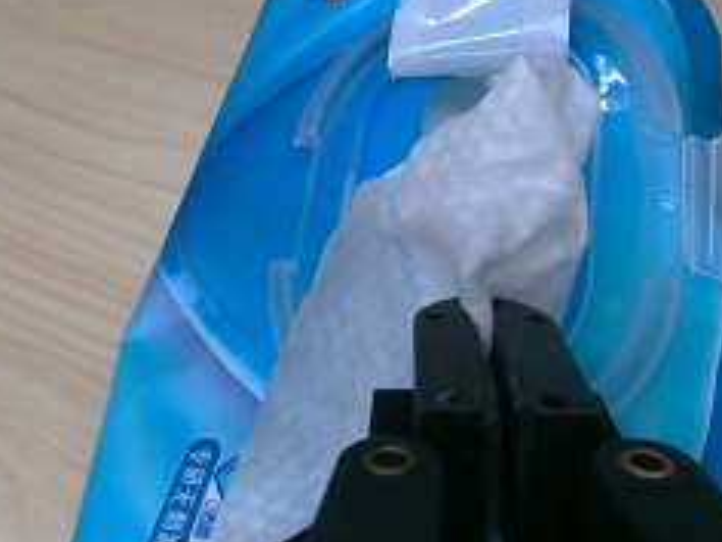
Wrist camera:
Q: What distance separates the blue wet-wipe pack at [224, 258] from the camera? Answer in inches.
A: Roughly 5.3 in
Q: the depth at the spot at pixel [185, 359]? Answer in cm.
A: Roughly 12.9 cm
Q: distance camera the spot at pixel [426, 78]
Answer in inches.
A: Roughly 5.6 in
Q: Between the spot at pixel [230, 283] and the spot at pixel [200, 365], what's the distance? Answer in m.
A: Roughly 0.017 m
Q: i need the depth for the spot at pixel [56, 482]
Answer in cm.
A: Roughly 17.7 cm
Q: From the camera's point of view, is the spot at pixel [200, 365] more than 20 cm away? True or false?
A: False
